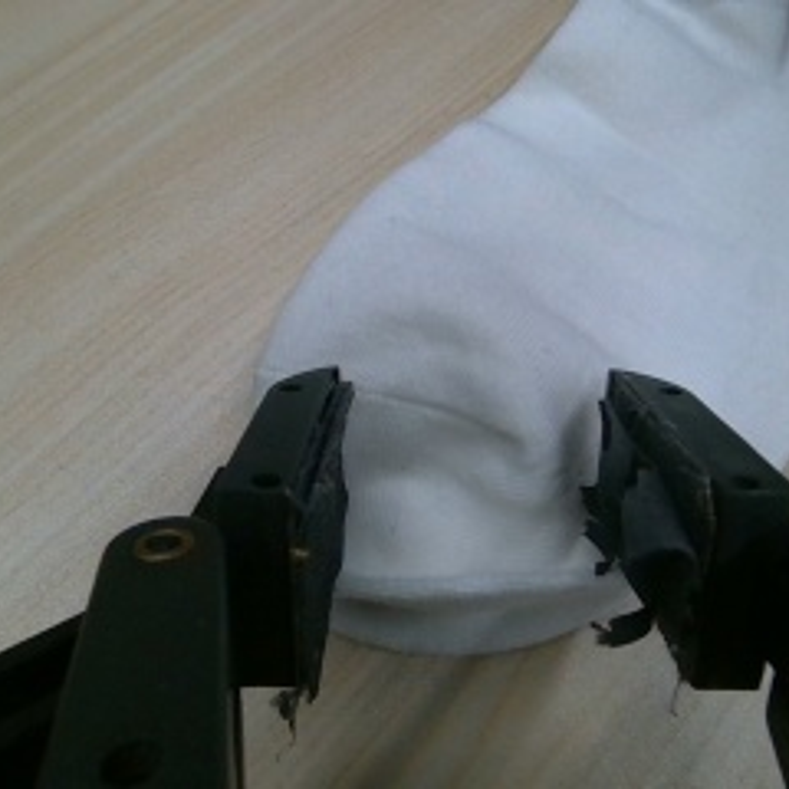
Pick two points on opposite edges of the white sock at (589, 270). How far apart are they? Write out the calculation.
True span ≈ 7.9 cm
Opposite edges: (457, 132), (773, 462)
Span in pixels = √((773 - 457)² + (462 - 132)²) = 457 px
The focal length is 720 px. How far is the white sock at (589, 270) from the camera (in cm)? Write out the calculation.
Depth = focal length · true span / span in pixels = 720 · 7.9 / 457 = 12.4 cm
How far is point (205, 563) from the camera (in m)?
0.07
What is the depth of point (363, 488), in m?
0.09
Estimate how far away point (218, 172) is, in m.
0.14
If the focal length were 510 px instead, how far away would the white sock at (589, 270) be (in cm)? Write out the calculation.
Depth = focal length · true span / span in pixels = 510 · 7.9 / 457 = 8.8 cm
